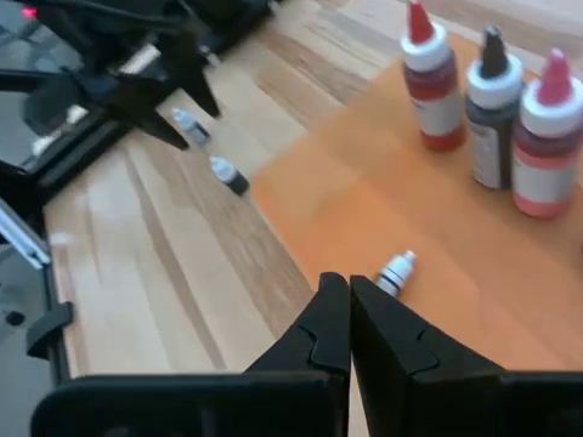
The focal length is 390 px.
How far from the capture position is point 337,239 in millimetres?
316

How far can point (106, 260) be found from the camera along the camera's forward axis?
0.43 metres

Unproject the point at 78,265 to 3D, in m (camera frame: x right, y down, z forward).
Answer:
(-0.238, 0.052, 0.452)

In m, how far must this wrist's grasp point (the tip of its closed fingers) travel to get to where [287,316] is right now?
0.20

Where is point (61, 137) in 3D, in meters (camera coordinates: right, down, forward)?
(-0.334, -0.118, 0.589)

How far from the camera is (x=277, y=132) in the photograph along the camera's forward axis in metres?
0.41

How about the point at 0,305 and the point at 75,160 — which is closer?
the point at 75,160

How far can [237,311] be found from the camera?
1.065 feet

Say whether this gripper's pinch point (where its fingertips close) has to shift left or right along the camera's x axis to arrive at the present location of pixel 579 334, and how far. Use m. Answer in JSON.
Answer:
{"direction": "right", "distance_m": 0.146}

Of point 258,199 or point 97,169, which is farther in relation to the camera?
point 97,169

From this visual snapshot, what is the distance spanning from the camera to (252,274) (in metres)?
0.34

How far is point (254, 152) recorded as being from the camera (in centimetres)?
41.2

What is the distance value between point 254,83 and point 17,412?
1.79 meters

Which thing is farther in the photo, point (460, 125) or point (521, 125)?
point (460, 125)

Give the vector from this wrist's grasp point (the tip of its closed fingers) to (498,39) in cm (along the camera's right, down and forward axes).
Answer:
(8.6, -10.7, 8.1)

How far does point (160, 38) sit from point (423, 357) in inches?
13.43

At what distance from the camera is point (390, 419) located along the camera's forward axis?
0.07m

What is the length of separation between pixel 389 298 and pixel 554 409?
0.05m

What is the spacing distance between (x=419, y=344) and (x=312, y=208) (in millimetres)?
278

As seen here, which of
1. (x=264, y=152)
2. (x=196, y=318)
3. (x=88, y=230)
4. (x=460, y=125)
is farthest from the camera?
(x=88, y=230)

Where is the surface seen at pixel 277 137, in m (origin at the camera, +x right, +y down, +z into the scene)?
(-0.014, -0.083, 0.408)

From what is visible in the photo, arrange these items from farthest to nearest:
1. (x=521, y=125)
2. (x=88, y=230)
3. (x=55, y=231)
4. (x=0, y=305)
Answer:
1. (x=0, y=305)
2. (x=55, y=231)
3. (x=88, y=230)
4. (x=521, y=125)

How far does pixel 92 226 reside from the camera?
47.7cm

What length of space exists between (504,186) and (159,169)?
368mm

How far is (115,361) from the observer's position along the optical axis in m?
0.36

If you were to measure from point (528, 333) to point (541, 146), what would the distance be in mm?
109

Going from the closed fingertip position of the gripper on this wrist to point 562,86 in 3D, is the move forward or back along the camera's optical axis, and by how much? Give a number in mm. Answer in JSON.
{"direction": "forward", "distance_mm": 65}
